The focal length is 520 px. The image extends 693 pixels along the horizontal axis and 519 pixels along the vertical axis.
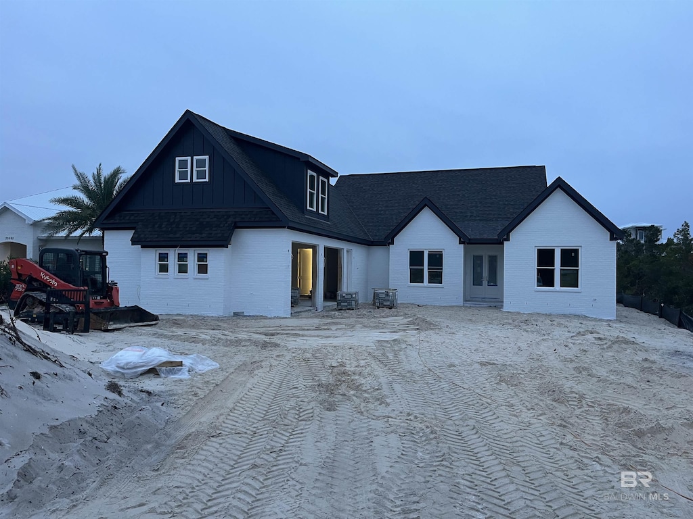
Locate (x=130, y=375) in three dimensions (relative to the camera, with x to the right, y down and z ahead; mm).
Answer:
(-3567, 1915, 8570)

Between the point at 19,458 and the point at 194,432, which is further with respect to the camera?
the point at 194,432

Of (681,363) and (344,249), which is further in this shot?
(344,249)

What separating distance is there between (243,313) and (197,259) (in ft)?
8.32

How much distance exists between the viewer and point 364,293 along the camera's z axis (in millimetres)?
26297

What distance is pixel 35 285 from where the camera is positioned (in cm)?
1506

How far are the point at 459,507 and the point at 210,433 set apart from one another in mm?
3121

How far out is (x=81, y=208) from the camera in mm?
28734

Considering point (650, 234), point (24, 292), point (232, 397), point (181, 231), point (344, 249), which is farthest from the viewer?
point (650, 234)

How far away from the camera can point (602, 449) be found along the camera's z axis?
5734 millimetres

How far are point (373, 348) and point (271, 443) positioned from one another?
6.35 meters

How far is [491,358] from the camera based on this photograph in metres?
10.9

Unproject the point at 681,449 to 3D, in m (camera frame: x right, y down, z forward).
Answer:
(3.73, 2.12, 5.77)

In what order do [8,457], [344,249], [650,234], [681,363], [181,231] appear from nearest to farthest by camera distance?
[8,457] < [681,363] < [181,231] < [344,249] < [650,234]

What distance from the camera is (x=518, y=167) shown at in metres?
30.6

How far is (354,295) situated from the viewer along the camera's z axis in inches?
848

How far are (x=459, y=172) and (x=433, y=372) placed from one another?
23662 mm

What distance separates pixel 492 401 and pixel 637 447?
2098 millimetres

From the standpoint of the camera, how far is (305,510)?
4.30m

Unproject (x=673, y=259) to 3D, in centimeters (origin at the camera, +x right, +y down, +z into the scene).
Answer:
(1487, -2, 2366)

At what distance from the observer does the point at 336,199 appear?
28938mm

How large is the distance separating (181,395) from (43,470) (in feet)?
10.3

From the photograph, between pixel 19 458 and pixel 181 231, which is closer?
pixel 19 458
